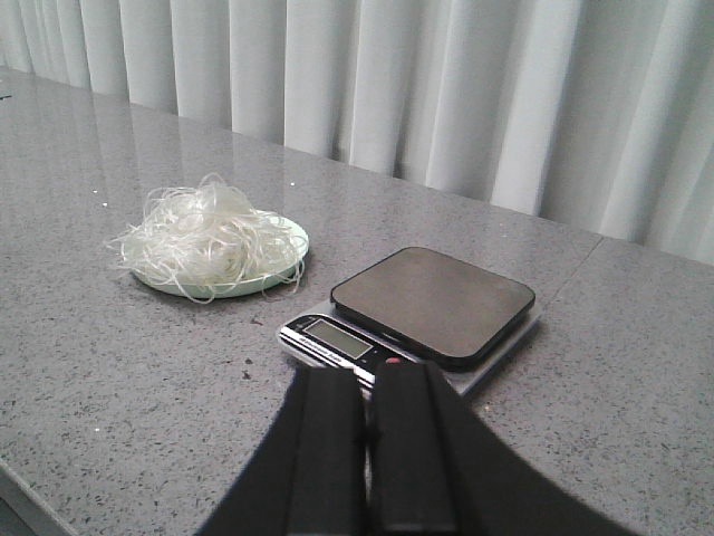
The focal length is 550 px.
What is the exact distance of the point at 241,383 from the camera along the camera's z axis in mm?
406

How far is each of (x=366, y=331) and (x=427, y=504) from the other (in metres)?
0.36

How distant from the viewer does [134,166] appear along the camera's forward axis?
2.695 feet

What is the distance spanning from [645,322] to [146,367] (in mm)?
446

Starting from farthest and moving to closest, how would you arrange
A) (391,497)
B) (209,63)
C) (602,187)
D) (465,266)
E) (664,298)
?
(209,63) → (602,187) → (664,298) → (465,266) → (391,497)

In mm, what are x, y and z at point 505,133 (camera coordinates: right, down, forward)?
(214, -171, 774)

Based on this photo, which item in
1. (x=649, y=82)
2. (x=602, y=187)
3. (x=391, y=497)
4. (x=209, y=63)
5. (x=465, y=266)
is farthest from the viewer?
(x=209, y=63)

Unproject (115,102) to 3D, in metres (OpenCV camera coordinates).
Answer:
(-0.511, -0.328, 1.189)

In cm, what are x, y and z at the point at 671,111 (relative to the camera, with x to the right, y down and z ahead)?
(36.4, -16.5, 63.6)

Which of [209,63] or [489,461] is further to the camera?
[209,63]

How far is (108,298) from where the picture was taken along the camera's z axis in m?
0.50

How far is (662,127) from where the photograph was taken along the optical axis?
0.65 meters

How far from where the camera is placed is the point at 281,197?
2.476ft

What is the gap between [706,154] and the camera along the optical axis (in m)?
0.64

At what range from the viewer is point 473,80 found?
767mm

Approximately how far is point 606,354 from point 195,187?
0.56m

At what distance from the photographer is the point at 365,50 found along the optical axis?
2.687 ft

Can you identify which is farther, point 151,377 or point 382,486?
point 151,377

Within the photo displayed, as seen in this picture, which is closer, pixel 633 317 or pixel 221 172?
pixel 633 317

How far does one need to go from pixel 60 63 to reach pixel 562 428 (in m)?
1.39

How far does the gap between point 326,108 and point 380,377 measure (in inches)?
33.90

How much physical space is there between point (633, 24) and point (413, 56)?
0.29m

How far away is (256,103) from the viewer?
1015mm
